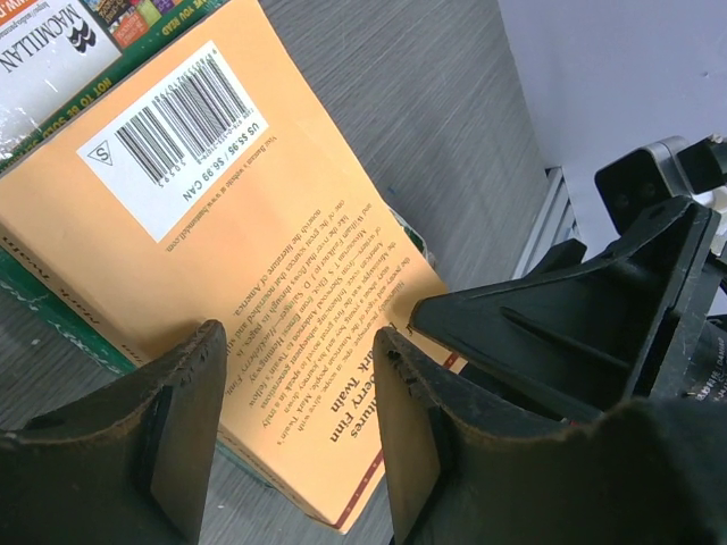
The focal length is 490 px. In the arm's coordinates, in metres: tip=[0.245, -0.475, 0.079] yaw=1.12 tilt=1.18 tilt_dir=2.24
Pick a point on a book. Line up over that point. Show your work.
Book: at (192, 210)
Spot straight below the gripper: (258, 334)
Error right in the picture ≈ -0.027 m
Error up in the picture ≈ 0.036 m
Picture right, in the arm's axes = (cos(yaw), sin(yaw)) = (cos(1.12), sin(1.12)) = (0.436, 0.900)
Picture up, in the arm's axes = (-sin(yaw), cos(yaw)) = (-0.900, 0.436)
Move = error right × picture right + error up × picture up = -0.027 × (0.436, 0.900) + 0.036 × (-0.900, 0.436) = (-0.044, -0.009) m
Target = tip + move = (0.245, -0.475) + (-0.044, -0.009) = (0.201, -0.484) m
Distance to move = √((-0.044)² + (-0.009)²) = 0.045 m
Lined up already (within 0.02 m)? 0.045 ≥ 0.02, so no
